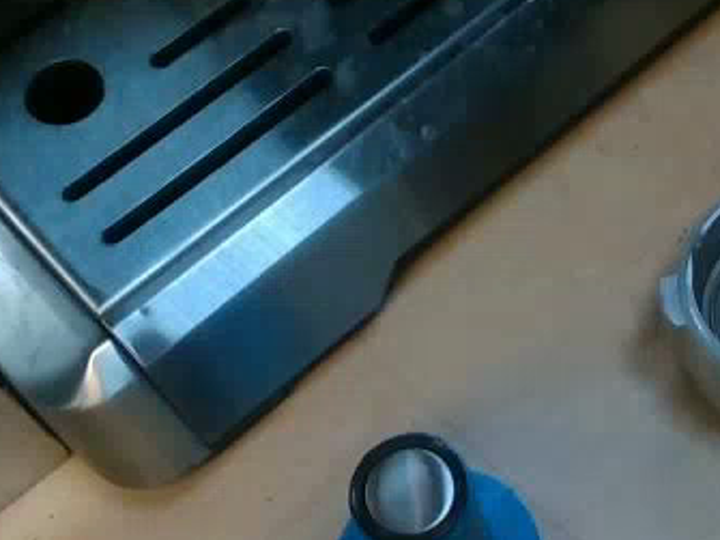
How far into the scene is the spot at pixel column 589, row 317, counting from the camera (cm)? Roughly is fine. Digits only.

34

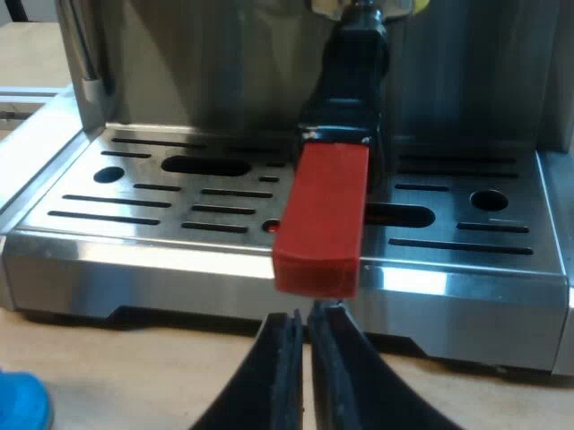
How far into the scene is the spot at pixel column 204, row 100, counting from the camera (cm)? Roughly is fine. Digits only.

36

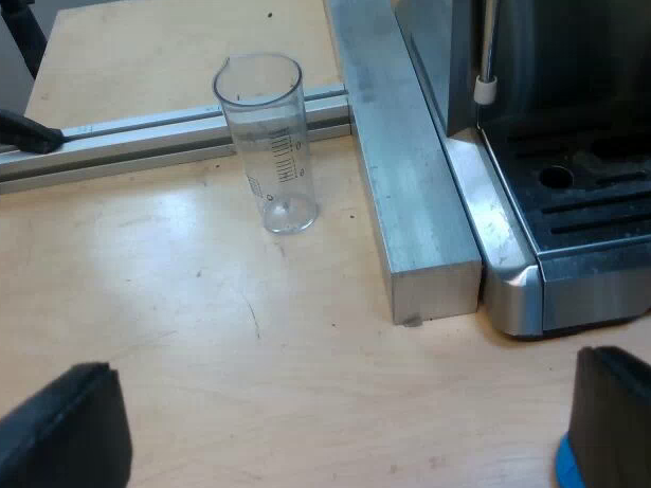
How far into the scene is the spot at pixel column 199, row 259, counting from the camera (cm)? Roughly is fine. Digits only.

44

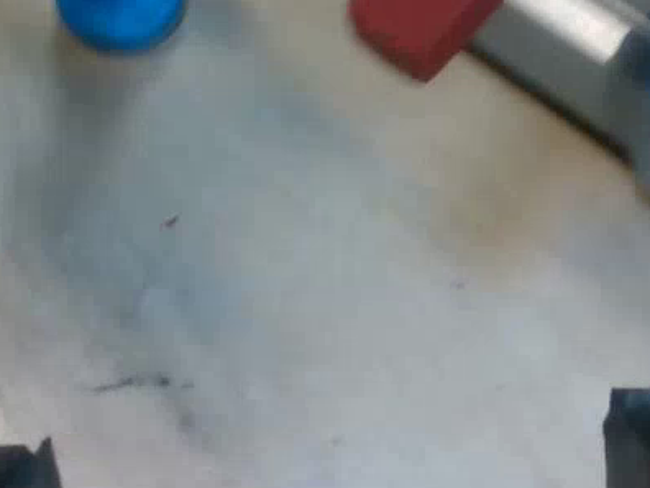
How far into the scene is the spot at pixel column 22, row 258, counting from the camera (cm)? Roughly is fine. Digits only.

37

